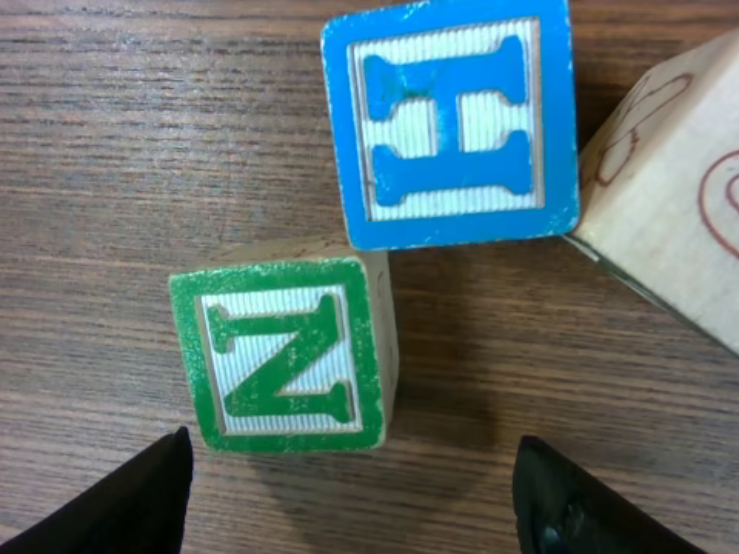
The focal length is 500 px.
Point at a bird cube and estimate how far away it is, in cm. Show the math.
Position in the image: (451, 70)
Endpoints: (334, 132), (573, 111)
Size in pixels = √((573 − 334)² + (132 − 111)²) = 240 px
Physical size ≈ 2.9 cm
Depth = focal length × physical size ÷ size in pixels = 500 × 2.9 ÷ 240 = 6.0 cm
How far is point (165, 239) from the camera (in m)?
0.105
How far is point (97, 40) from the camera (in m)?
0.098
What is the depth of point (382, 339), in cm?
7.6
